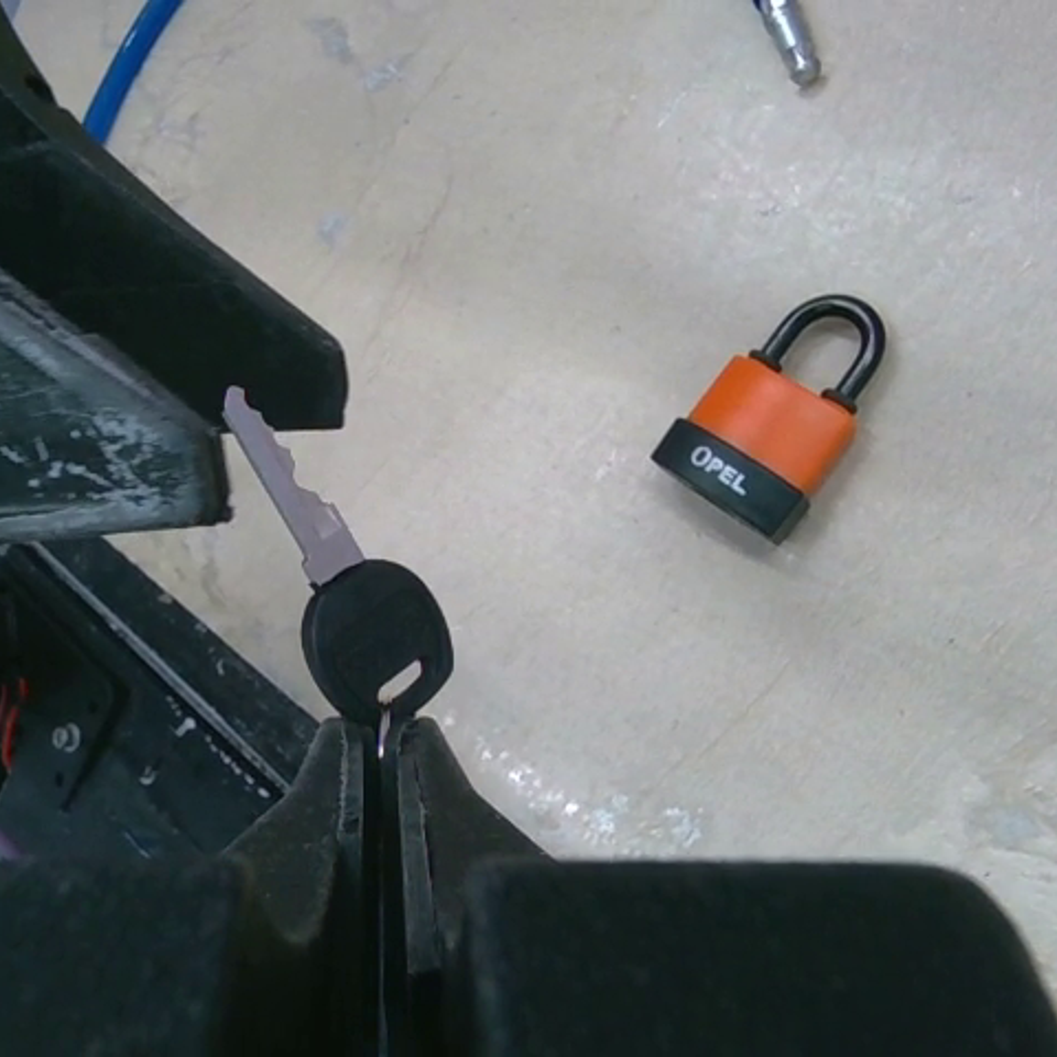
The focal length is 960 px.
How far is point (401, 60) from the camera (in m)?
0.407
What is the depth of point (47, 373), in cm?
11.9
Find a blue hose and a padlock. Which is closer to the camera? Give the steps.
Blue hose: pixel (124, 78), depth: about 51.3 cm
Padlock: pixel (754, 450), depth: about 27.8 cm
Comparison: 27.8 < 51.3
Closer: padlock
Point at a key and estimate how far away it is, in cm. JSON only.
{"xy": [377, 637], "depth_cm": 13.9}
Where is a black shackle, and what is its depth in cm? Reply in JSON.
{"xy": [831, 307], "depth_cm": 28.4}
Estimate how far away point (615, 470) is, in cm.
32.5
